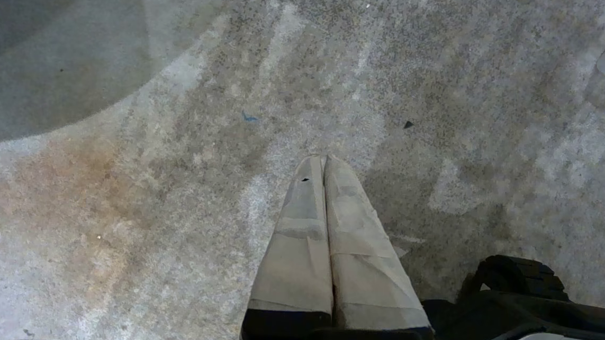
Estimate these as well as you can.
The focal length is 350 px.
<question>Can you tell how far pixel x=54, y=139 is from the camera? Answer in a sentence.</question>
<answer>The estimated depth of pixel x=54, y=139 from the camera is 52.2 cm.</answer>
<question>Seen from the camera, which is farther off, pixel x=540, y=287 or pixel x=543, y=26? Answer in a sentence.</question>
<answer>For pixel x=540, y=287 versus pixel x=543, y=26, the deeper object is pixel x=543, y=26.</answer>
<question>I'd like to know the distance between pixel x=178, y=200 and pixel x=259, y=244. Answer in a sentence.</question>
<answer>Pixel x=259, y=244 lies at a distance from pixel x=178, y=200 of about 14.7 cm.</answer>
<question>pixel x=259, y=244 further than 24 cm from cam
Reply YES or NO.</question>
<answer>YES</answer>
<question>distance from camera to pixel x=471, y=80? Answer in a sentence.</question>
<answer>The distance from the camera to pixel x=471, y=80 is 52.8 cm.</answer>
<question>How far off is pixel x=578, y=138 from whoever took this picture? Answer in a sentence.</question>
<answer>Looking through the camera, pixel x=578, y=138 is about 54.4 cm away.</answer>
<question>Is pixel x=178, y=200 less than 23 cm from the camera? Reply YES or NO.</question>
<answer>NO</answer>
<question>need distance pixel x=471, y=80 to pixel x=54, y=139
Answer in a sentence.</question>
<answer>Pixel x=54, y=139 lies at a distance from pixel x=471, y=80 of about 64.9 cm.</answer>
